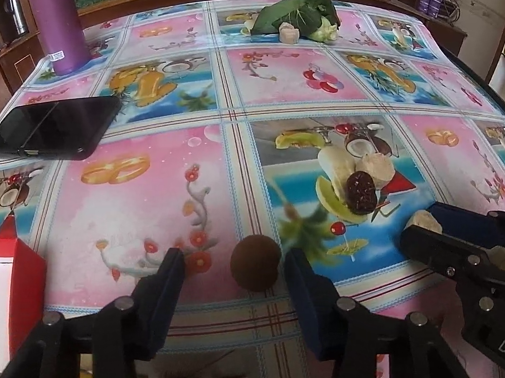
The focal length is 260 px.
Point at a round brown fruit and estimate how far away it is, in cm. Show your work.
Position in the image: (256, 267)
Endpoints: (230, 259), (278, 266)
Span in pixels = √((278 − 230)² + (266 − 259)²) = 49 px
True span ≈ 2.3 cm
Distance from the camera = focal length × true span / span in pixels = 260 × 2.3 / 49 = 12.2 cm
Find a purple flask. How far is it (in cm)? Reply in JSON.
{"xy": [54, 11], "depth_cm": 21.9}
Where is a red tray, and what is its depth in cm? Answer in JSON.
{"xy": [24, 267], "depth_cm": 9.9}
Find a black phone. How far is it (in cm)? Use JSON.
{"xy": [49, 128], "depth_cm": 18.9}
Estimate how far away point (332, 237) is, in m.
0.134
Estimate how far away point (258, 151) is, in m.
0.174
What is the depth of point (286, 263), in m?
0.116
